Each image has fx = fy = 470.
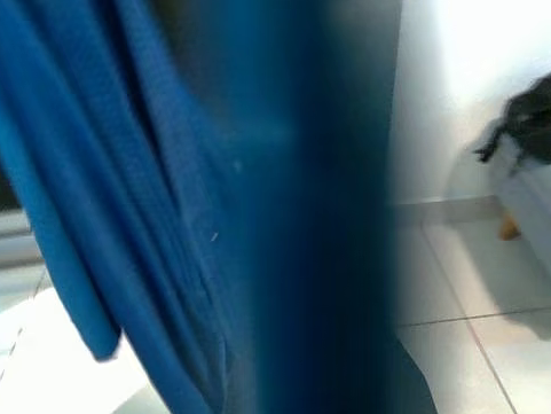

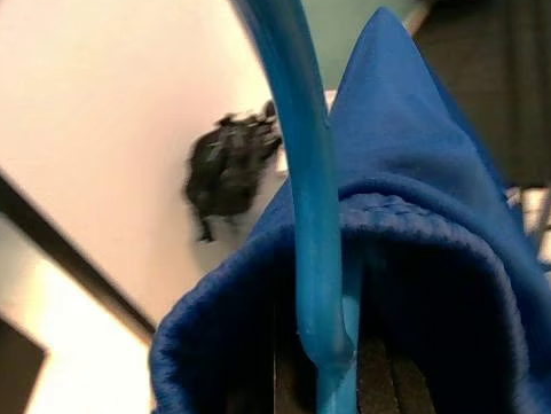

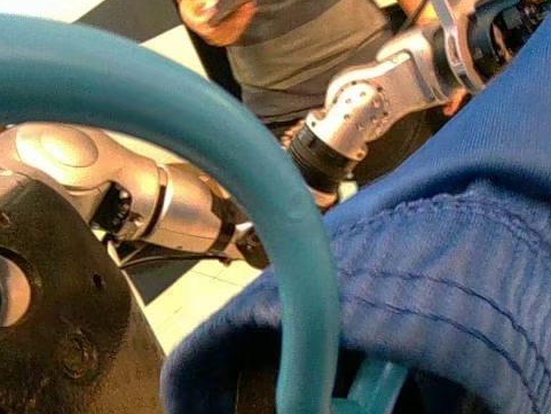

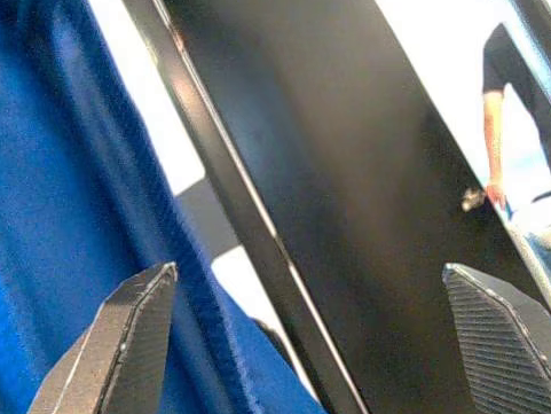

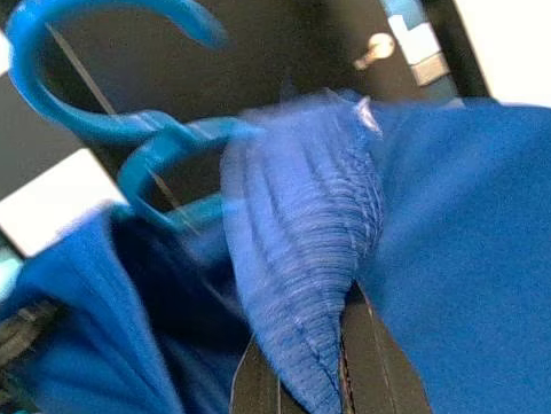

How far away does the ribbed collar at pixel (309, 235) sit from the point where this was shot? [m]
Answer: 0.084 meters
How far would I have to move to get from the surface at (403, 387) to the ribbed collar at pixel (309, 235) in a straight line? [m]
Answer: 0.030 meters
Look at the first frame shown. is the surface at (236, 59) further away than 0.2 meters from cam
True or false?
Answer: false
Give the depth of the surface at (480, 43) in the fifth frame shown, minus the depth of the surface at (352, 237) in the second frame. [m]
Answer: 0.814 meters
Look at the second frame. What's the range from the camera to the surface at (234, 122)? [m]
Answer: 1.068 meters
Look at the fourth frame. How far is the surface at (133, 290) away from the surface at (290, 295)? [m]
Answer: 0.943 meters
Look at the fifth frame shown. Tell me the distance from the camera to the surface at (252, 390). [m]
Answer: 0.070 meters
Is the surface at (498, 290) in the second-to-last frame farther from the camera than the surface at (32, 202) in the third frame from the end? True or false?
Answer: false
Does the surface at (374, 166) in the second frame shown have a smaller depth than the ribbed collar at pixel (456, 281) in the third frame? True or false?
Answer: false
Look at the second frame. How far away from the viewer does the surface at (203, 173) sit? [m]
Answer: 0.985 meters
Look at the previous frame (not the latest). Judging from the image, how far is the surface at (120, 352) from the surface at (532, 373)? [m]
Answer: 0.068 meters
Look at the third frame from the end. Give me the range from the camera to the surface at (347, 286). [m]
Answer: 0.068 meters
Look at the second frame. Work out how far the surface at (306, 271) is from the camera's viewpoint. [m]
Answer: 0.061 meters
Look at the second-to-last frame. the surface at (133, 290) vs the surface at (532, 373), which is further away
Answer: the surface at (133, 290)
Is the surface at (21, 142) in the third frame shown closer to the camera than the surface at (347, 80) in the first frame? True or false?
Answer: false
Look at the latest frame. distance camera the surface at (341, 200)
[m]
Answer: 0.092 meters
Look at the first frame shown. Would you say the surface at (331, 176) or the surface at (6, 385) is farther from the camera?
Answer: the surface at (6, 385)
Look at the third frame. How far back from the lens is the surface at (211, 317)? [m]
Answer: 0.076 meters
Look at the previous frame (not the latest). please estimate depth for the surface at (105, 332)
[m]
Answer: 0.081 meters
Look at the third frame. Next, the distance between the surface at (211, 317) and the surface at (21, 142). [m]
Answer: 0.268 meters
